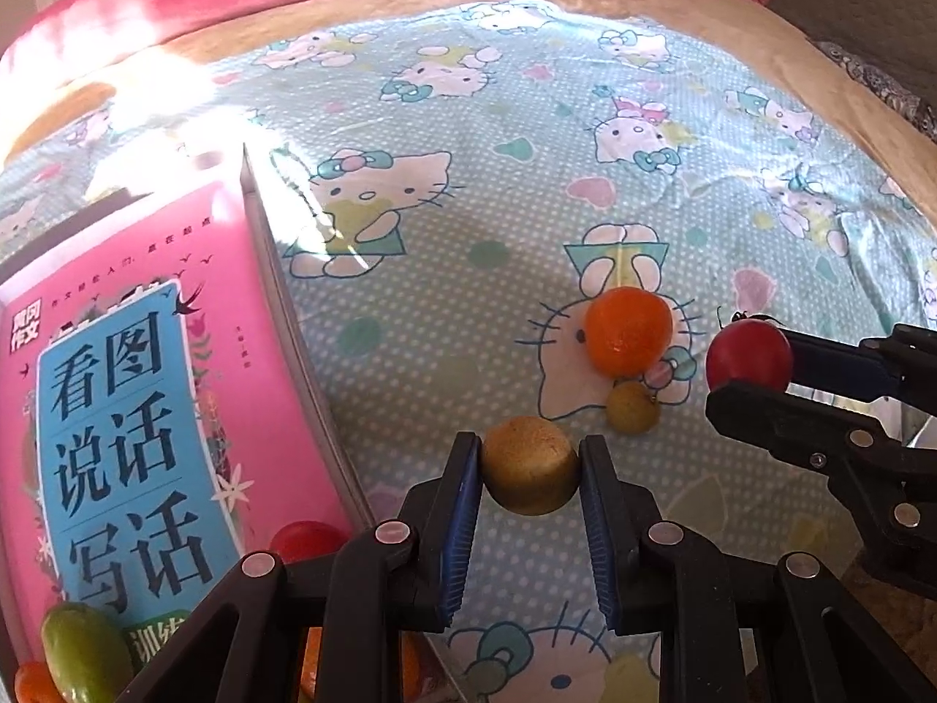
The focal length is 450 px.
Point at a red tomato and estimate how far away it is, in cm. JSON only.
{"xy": [748, 349], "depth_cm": 12.7}
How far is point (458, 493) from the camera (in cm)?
9.1
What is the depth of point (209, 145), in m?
0.246
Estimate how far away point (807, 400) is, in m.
0.110
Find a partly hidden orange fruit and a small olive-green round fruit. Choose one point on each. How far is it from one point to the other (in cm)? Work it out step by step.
Partly hidden orange fruit: at (626, 322), depth ≈ 19.2 cm
Small olive-green round fruit: at (529, 464), depth ≈ 10.6 cm
Gap across the image ≈ 5.4 cm
Depth gap = 19.2 − 10.6 = 8.6 cm
Total distance = √(gap across the image² + depth gap²) = √(5.4² + 8.6²) = 10.2 cm
